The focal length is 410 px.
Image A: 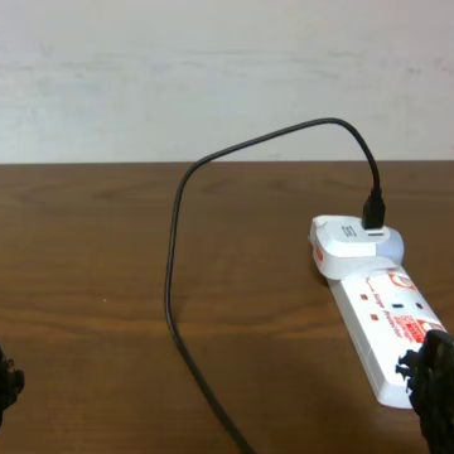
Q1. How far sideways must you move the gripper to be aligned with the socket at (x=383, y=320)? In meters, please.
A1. Right by 0.129 meters.

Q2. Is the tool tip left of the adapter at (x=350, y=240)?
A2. Yep.

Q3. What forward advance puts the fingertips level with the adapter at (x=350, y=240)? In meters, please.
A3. ~0.228 meters.

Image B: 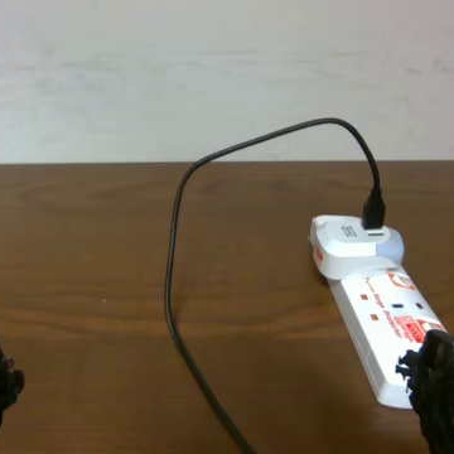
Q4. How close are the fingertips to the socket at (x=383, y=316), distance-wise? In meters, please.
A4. ~0.244 meters.

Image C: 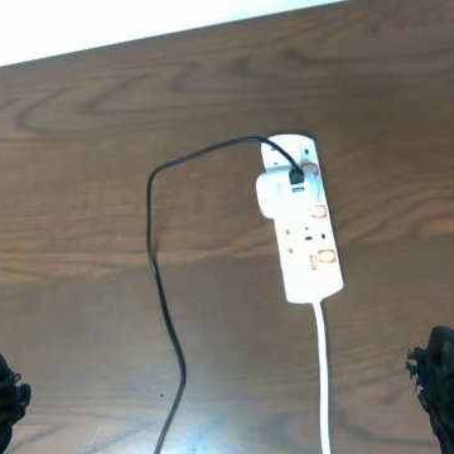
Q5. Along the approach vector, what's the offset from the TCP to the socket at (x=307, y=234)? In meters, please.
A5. ~0.359 meters.

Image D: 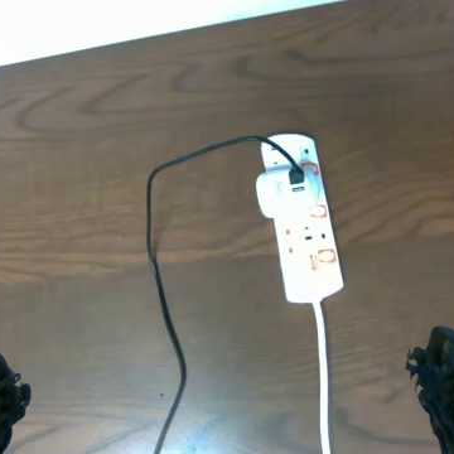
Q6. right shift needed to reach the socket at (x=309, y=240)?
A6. Yep.

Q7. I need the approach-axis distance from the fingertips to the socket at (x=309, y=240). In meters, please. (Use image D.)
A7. ~0.353 meters.

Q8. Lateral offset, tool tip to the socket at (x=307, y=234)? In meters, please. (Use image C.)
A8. Right by 0.118 meters.

